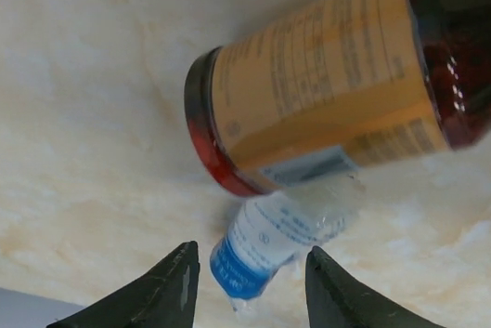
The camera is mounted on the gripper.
closest to end effector among the brown bottle seen at (382, 75) and the small white bottle seen at (287, 221) ... small white bottle
